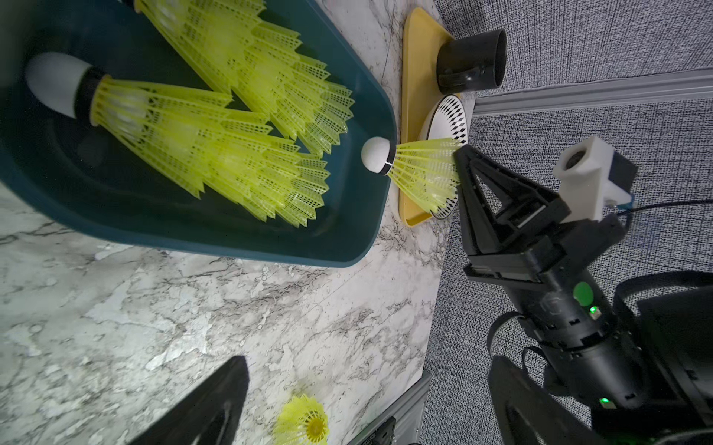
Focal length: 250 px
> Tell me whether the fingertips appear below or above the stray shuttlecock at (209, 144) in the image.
below
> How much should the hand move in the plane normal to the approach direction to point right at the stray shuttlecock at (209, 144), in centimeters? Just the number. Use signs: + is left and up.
8.9, 6.3
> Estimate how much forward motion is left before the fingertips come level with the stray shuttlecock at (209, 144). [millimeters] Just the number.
86
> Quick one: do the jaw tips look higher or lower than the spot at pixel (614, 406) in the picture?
higher
